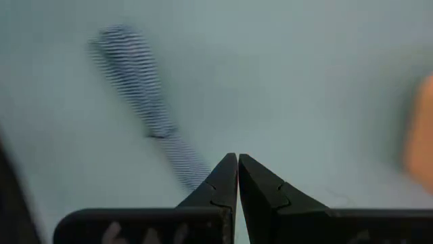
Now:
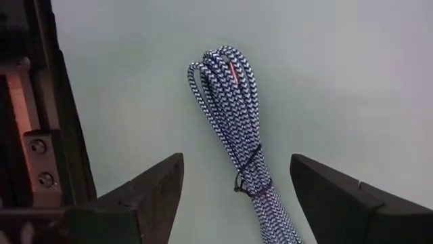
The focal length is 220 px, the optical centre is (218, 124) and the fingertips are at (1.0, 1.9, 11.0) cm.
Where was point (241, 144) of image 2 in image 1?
[145, 102]
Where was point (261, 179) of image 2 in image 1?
[168, 127]
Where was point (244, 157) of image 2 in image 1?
[150, 111]
